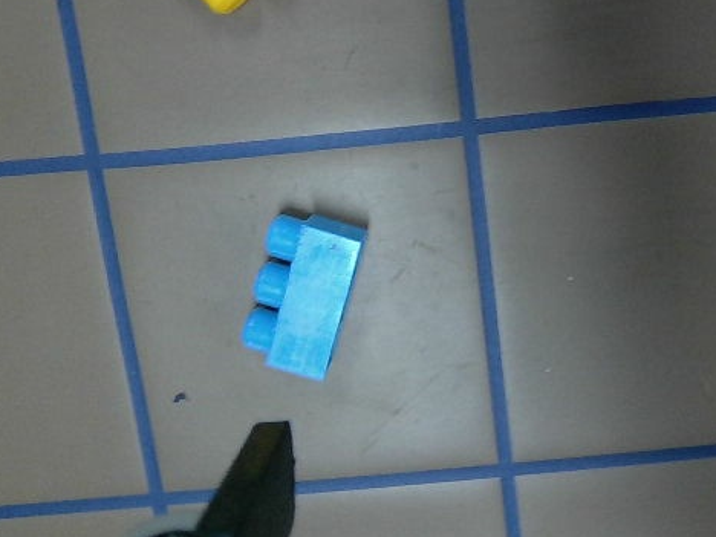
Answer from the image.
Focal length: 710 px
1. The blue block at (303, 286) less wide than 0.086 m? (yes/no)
Yes.
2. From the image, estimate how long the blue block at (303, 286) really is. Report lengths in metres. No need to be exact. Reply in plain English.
around 0.10 m
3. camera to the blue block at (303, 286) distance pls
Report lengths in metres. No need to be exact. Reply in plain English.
The depth is 0.43 m.
